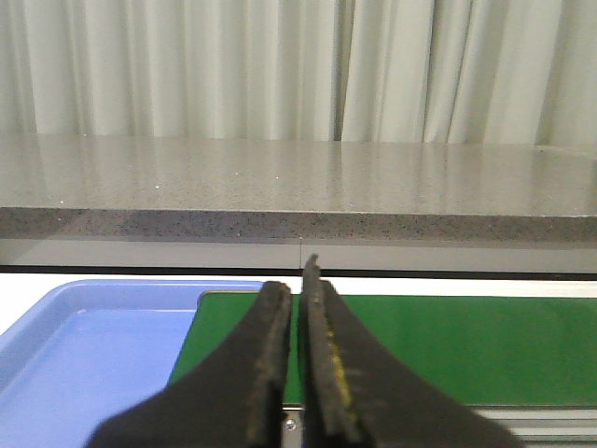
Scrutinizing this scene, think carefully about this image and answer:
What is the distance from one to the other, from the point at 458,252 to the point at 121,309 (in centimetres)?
44.1

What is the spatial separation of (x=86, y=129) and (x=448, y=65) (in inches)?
36.63

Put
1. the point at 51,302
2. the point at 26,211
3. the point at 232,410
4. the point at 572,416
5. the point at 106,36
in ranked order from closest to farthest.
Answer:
the point at 232,410, the point at 572,416, the point at 51,302, the point at 26,211, the point at 106,36

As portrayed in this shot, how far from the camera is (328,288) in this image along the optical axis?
10.9cm

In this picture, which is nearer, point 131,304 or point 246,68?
point 131,304

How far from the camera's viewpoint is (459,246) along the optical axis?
2.069 feet

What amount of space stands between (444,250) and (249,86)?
0.706 meters

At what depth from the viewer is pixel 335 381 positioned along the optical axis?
72mm

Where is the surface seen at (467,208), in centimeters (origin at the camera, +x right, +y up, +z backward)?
(23.5, -0.7, -64.0)

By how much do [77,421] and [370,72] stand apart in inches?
39.21

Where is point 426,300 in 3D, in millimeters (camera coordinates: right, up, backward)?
(122, -93, -441)

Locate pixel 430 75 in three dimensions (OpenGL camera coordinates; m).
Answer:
(0.331, 0.323, -1.161)

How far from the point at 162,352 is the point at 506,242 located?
460mm

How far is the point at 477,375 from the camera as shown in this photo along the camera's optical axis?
1.096 feet

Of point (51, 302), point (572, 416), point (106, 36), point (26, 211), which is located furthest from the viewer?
point (106, 36)

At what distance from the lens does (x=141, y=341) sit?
48.0 cm

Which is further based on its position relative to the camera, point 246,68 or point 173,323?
point 246,68

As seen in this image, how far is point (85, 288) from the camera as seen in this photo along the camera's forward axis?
536mm

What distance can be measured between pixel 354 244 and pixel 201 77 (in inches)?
27.80

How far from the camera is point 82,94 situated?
3.786ft

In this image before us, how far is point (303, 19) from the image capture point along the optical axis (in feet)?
3.619

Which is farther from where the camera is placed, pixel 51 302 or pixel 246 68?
pixel 246 68

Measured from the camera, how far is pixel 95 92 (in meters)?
1.137
